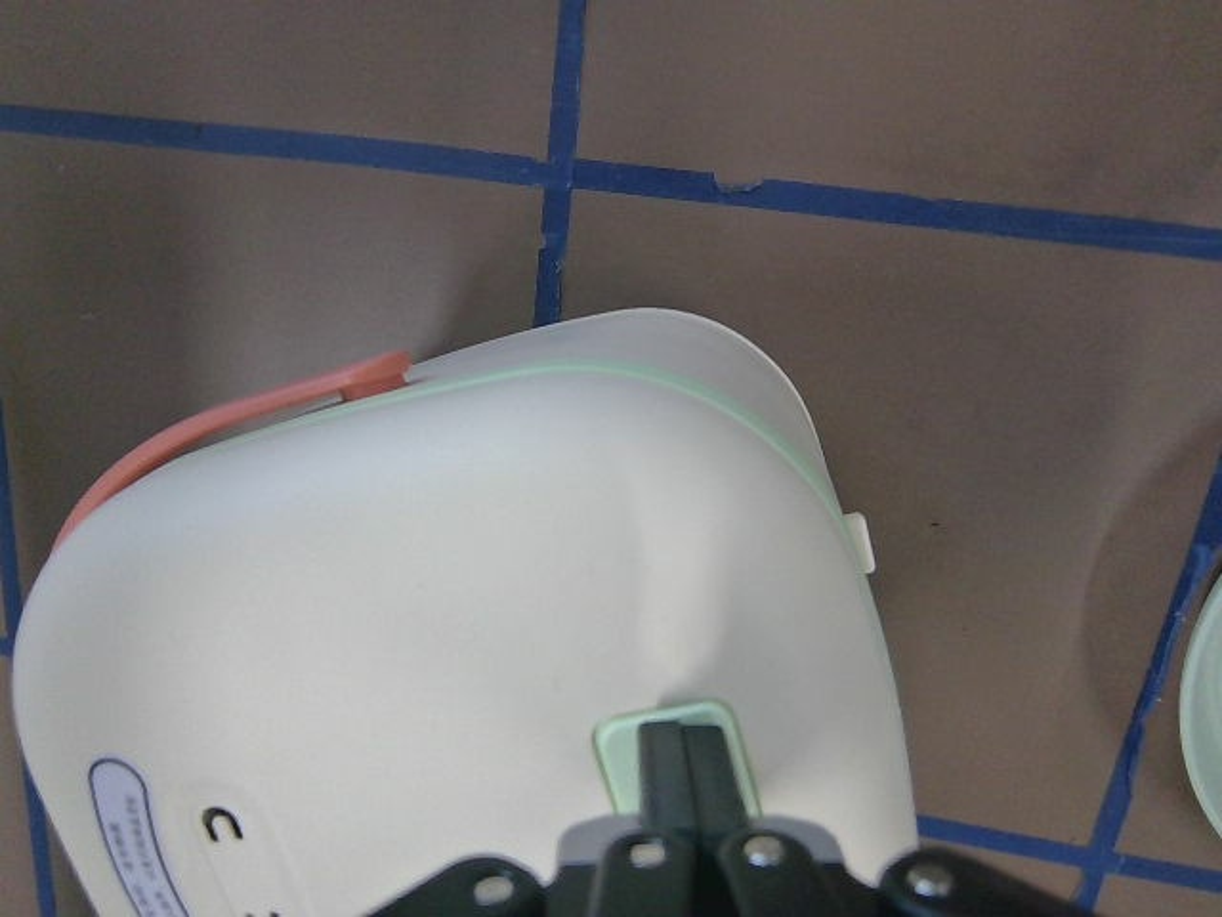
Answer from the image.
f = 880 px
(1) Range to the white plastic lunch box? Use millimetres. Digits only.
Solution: 162
